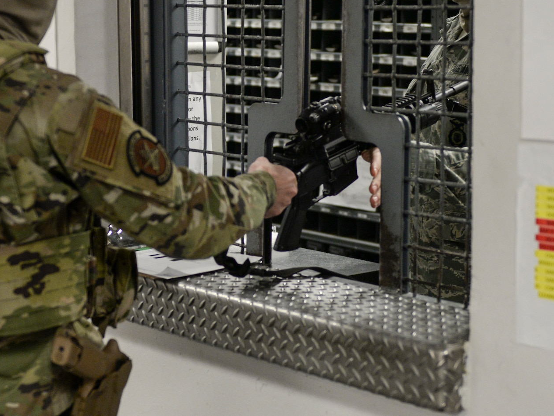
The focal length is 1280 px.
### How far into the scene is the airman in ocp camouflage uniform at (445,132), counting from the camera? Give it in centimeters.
295.6 cm.

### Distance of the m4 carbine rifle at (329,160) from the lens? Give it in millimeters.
2329 mm.

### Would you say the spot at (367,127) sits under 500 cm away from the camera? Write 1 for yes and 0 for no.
1

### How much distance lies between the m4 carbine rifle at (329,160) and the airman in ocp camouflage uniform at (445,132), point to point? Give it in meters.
0.705 m.

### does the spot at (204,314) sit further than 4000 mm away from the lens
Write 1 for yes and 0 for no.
0

